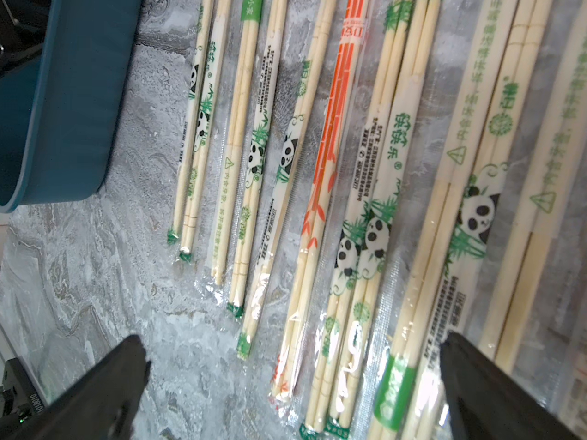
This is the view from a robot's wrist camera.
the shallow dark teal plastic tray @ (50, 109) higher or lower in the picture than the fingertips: Higher.
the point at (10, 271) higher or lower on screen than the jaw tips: Higher.
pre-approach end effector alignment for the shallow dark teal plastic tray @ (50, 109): 185 mm left / 27 mm up.
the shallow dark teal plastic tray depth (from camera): 230 mm.
